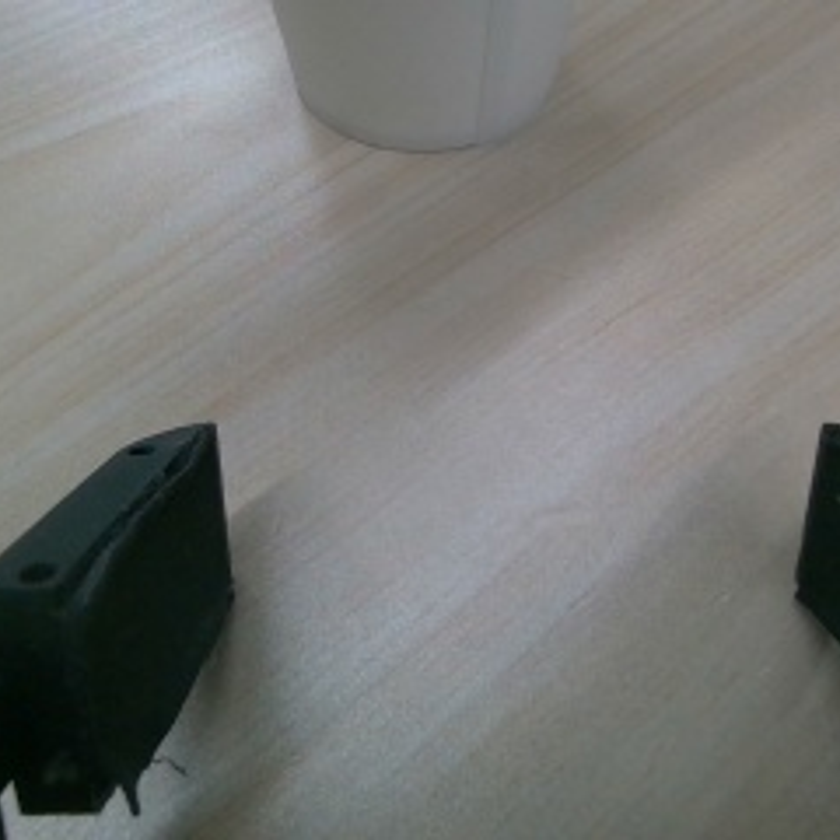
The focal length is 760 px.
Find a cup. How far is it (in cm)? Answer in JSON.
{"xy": [425, 75], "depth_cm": 13.1}
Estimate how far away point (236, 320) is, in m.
0.128
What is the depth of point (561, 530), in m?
0.107
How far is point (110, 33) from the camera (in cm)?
16.5
